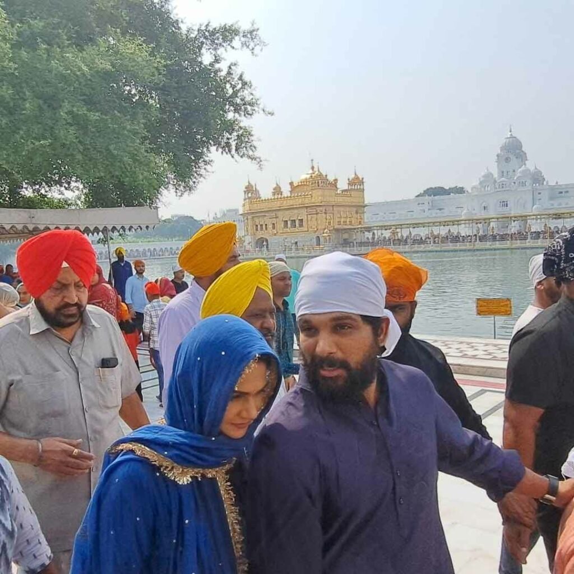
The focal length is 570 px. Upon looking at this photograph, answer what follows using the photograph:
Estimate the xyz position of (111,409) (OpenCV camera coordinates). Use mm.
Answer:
(-635, 442, 2043)

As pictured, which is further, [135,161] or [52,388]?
[135,161]

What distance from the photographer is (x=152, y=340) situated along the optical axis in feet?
19.4

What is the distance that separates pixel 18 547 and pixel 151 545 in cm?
56

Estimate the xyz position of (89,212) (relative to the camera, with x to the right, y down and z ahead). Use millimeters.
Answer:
(-3368, -1275, 9641)

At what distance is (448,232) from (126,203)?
120 feet

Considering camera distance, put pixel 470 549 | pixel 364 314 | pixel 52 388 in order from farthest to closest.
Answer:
pixel 470 549, pixel 52 388, pixel 364 314

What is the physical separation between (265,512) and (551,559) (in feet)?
4.94

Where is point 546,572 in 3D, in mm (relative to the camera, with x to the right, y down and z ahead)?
(1232, 1357, 2688)

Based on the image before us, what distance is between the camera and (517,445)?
1.96 meters

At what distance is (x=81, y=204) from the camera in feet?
45.8

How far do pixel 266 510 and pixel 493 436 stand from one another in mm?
4019

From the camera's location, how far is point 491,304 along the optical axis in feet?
26.2

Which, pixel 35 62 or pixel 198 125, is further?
pixel 198 125

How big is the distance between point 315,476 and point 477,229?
54517 millimetres

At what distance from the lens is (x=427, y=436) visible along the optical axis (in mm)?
1315

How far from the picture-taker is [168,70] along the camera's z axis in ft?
47.0

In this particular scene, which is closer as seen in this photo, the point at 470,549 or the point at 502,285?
the point at 470,549

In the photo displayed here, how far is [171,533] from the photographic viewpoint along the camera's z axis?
107 cm

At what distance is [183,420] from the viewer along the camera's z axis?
1.16 meters

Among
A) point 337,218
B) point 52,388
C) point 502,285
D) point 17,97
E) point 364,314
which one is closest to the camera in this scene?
point 364,314

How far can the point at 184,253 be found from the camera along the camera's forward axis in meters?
2.67

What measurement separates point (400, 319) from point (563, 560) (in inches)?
51.4
